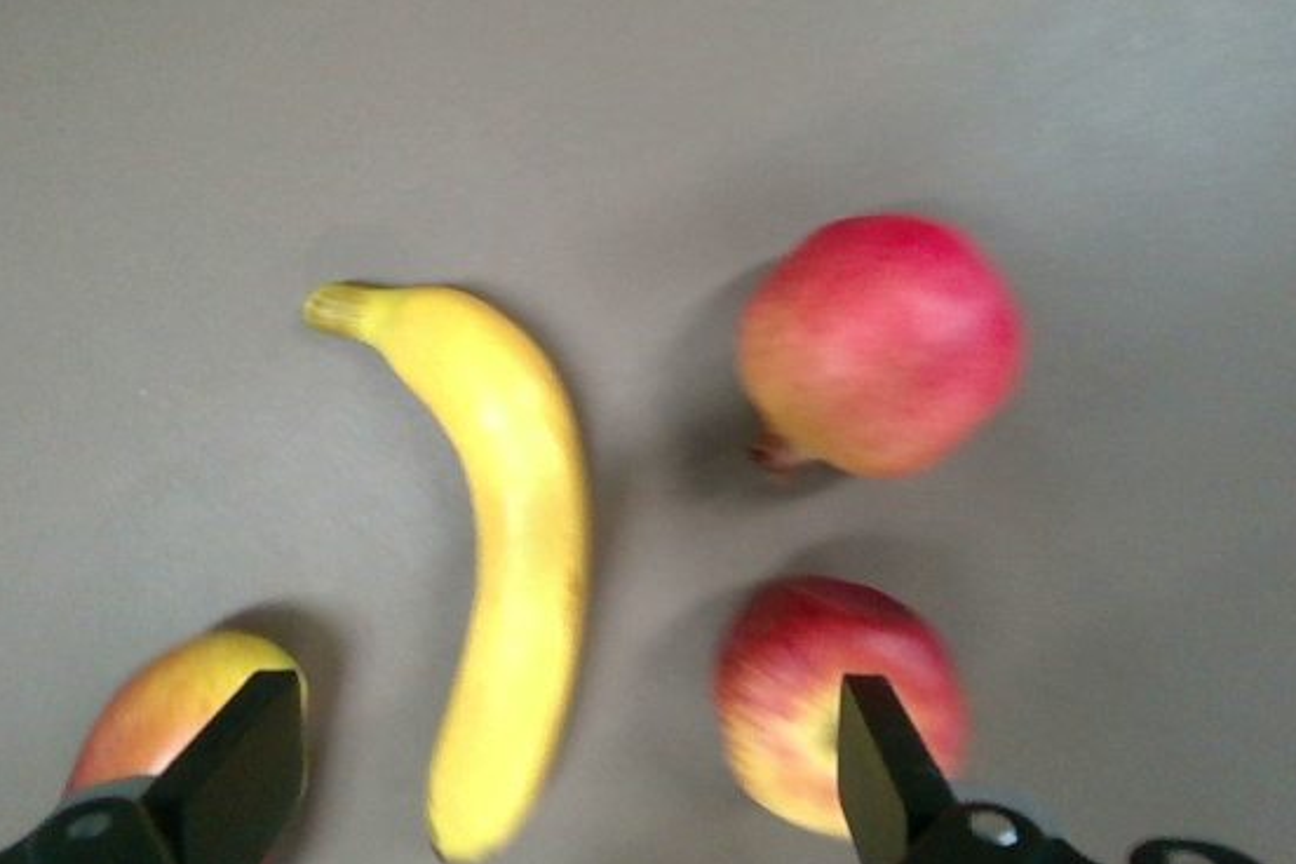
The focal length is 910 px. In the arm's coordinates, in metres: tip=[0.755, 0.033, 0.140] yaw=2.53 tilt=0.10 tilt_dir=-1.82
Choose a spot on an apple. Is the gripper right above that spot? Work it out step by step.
Apple: at (811, 630)
Where the gripper would land: (614, 562)
Gap right in the picture ≈ 0.057 m
Gap up in the picture ≈ -0.009 m
Picture right, in the arm's axes = (cos(yaw), sin(yaw)) = (cos(2.53), sin(2.53)) = (-0.819, 0.574)
Picture up, in the arm's axes = (-sin(yaw), cos(yaw)) = (-0.574, -0.819)
Move = gap right × picture right + gap up × picture up = 0.057 × (-0.819, 0.574) + (-0.009) × (-0.574, -0.819) = (-0.042, 0.040) m
New position = tip + move = (0.755, 0.033) + (-0.042, 0.040) = (0.713, 0.073) m
Length of the move = √((-0.042)² + 0.040²) = 0.058 m
Lined up (within 0.02 m)? 0.058 ≥ 0.02, so no
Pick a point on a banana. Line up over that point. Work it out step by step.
Banana: at (456, 348)
Where the gripper would land: (614, 562)
Gap right in the picture ≈ -0.045 m
Gap up in the picture ≈ 0.072 m
Picture right, in the arm's axes = (cos(yaw), sin(yaw)) = (cos(2.53), sin(2.53)) = (-0.819, 0.574)
Picture up, in the arm's axes = (-sin(yaw), cos(yaw)) = (-0.574, -0.819)
Move = gap right × picture right + gap up × picture up = -0.045 × (-0.819, 0.574) + 0.072 × (-0.574, -0.819) = (-0.004, -0.085) m
New position = tip + move = (0.755, 0.033) + (-0.004, -0.085) = (0.751, -0.052) m
Length of the move = √((-0.004)² + (-0.085)²) = 0.085 m
Lined up before the move (within 0.02 m)? 0.085 ≥ 0.02, so no
